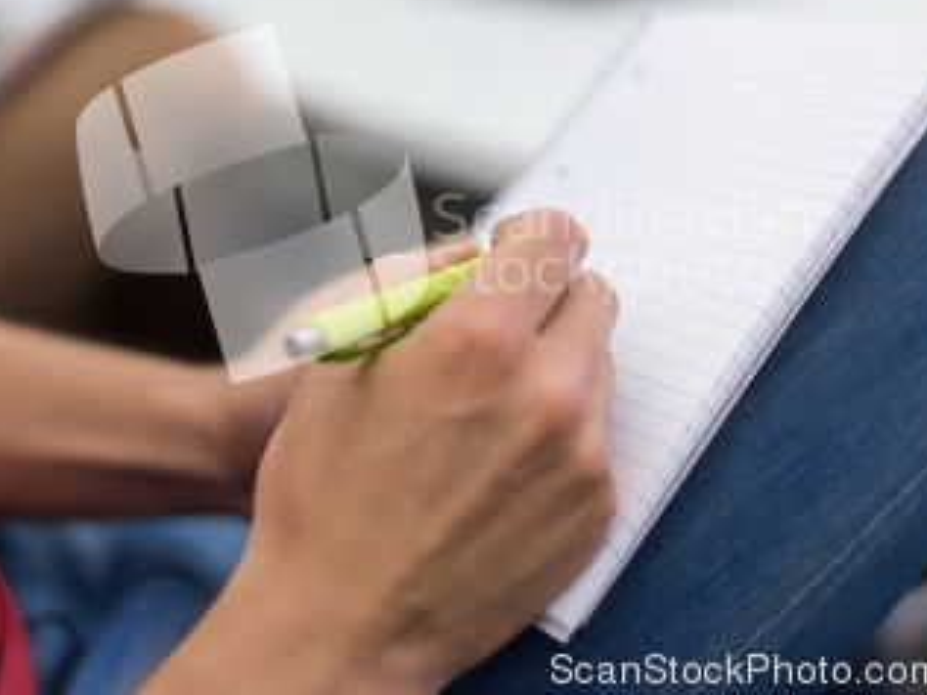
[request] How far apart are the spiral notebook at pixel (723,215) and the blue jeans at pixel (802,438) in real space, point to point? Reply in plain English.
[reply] The real-world distance between the spiral notebook at pixel (723,215) and the blue jeans at pixel (802,438) is approximately 7.1 centimetres.
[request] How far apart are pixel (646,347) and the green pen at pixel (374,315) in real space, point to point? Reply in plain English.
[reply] The real-world distance between pixel (646,347) and the green pen at pixel (374,315) is approximately 9.5 centimetres.
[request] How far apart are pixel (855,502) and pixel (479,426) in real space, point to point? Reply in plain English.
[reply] The real-world distance between pixel (855,502) and pixel (479,426) is approximately 13.0 centimetres.
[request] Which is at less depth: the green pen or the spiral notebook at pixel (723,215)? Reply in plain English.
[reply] Between the green pen and the spiral notebook at pixel (723,215), the lens is nearest to the green pen.
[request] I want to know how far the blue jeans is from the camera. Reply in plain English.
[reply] The blue jeans is at a depth of 49.6 centimetres.
